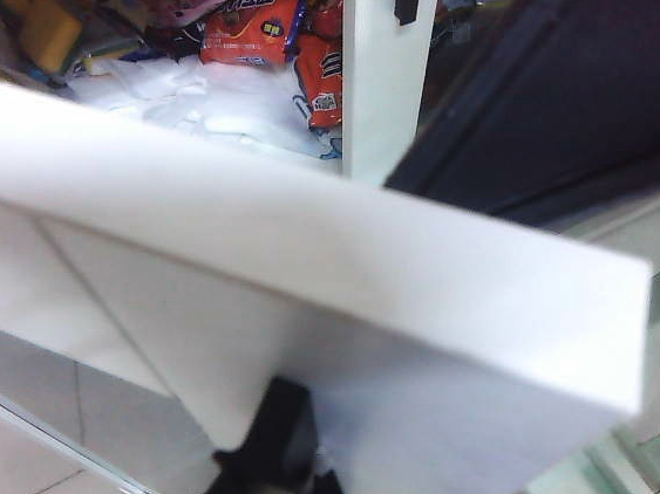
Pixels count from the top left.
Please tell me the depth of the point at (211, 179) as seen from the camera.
73 mm
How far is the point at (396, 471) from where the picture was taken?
106 mm
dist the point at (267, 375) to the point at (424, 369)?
30 mm
